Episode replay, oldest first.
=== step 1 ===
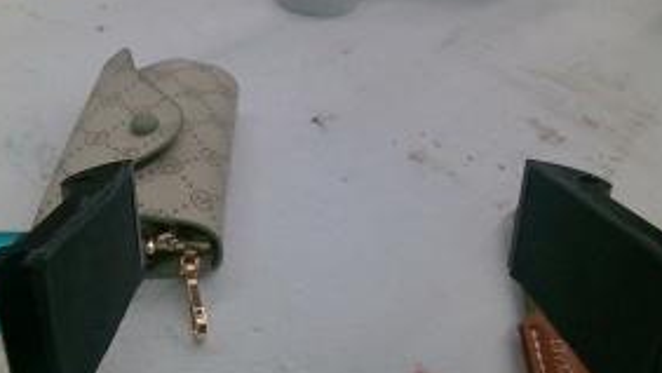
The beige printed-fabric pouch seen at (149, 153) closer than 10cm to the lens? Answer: No.
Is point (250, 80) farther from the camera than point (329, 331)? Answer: Yes.
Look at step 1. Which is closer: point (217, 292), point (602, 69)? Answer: Point (217, 292).
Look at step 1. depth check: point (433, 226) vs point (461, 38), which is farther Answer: Point (461, 38).
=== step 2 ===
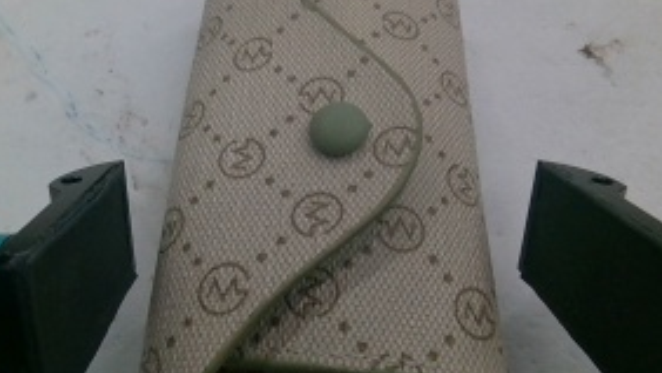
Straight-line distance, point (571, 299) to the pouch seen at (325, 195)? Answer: 4.3cm.
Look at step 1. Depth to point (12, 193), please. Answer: 18.9cm.
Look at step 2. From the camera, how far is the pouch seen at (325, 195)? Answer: 8.4cm.
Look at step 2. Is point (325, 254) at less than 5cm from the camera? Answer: No.
